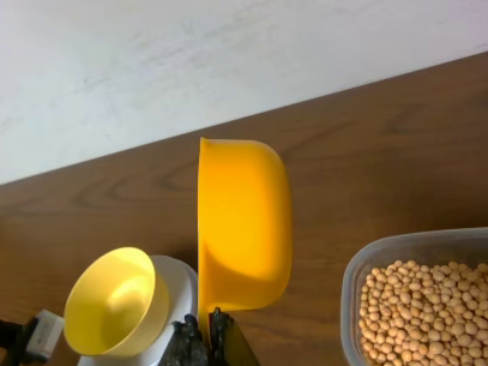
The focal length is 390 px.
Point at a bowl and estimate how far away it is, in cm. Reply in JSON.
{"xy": [118, 304], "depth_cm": 44.1}
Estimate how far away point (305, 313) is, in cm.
37.1
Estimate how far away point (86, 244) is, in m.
0.62
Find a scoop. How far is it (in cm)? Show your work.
Location: (245, 211)
Edge pixels: (245, 141), (245, 309)
Apparent span = 309 - 141 = 168 px
Actual span ≈ 4.7 cm
Depth = focal length · actual span / apparent span = 390 · 4.7 / 168 = 10.9 cm
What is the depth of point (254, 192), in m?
0.10
